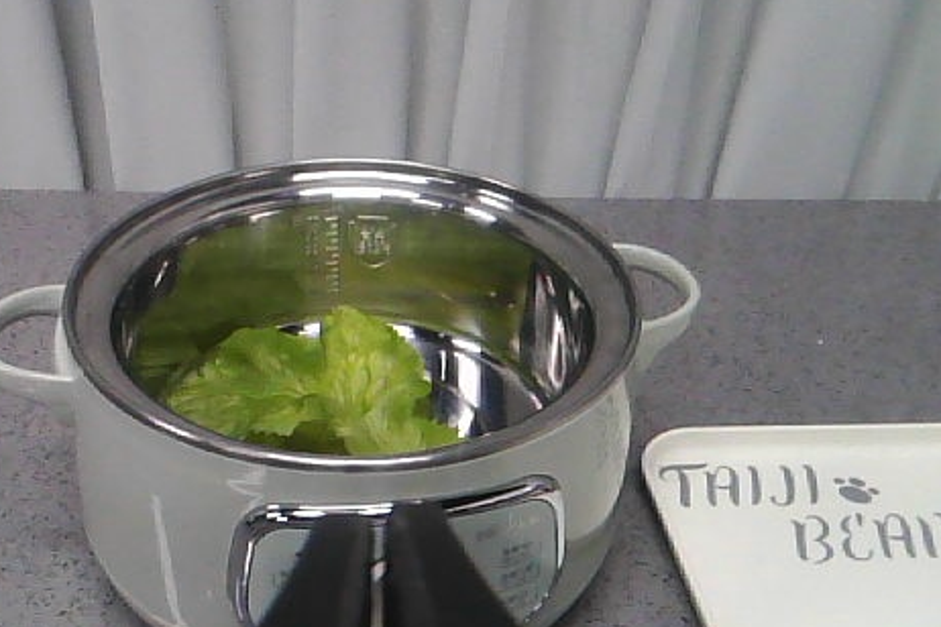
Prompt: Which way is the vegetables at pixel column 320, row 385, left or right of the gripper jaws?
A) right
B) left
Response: B) left

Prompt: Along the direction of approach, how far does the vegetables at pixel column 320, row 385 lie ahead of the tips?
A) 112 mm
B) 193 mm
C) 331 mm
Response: C) 331 mm

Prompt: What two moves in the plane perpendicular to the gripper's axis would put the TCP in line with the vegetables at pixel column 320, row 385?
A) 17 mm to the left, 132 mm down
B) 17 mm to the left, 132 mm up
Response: A) 17 mm to the left, 132 mm down

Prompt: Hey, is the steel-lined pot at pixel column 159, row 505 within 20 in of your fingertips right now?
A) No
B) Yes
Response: B) Yes

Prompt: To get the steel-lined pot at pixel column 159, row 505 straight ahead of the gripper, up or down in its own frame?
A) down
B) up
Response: A) down

